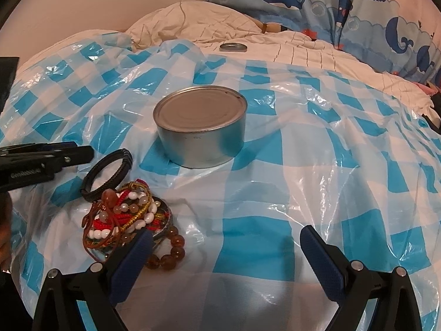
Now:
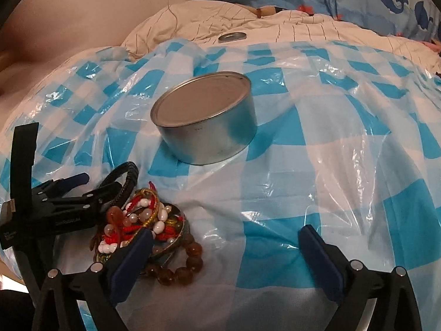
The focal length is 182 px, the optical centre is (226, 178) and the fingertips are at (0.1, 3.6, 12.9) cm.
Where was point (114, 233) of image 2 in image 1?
[107, 220]
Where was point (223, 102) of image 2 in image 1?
[221, 117]
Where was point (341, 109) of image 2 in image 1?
[319, 140]
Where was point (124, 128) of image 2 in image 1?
[120, 118]
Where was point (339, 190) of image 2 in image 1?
[306, 207]
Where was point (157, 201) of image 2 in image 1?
[149, 196]
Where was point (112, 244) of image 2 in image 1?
[104, 230]
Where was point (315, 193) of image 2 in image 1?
[287, 205]
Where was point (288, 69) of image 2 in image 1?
[280, 93]
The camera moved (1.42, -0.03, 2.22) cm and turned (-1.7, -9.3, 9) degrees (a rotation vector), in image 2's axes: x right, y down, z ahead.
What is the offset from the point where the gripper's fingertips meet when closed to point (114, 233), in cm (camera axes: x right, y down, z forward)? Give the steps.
Same point in image 1: (107, 220)
Lens distortion: significant, but it mostly cancels in the depth
Without the rotation = (107, 220) rotated by (1.7, 9.3, -9) degrees = (153, 225)
Shift in x = 153 - 114 = 39 px
Pixels from centre = 153 - 226 = -73 px
Depth = (focal length * move right - pixels from centre * move ahead) / shift = (182 * 1.42 - (-73) * 2.22) / 39 = (258.44 - (-162.06)) / 39 = 420.5 / 39 = 10.8 cm
Right of the camera ~ -8.0 cm
Down from the camera ~ 4.0 cm
From the fingertips = (right, down, depth) - fingertips = (-8.0, 4.0, 10.8) - (0.1, 3.6, 12.9) = (-8.1, 0.4, -2.1) cm
Would closing now pinch that exact spot? no
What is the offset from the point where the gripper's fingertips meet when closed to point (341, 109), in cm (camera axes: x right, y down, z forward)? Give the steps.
Same point in image 1: (319, 140)
Lens distortion: too large to triangulate
Depth ~ 13.1 cm
Right of the camera ~ 10.2 cm
Down from the camera ~ -6.2 cm
From the fingertips = (right, down, depth) - fingertips = (10.2, -6.2, 13.1) - (0.1, 3.6, 12.9) = (10.1, -9.8, 0.2) cm
Would closing now pinch that exact spot? no
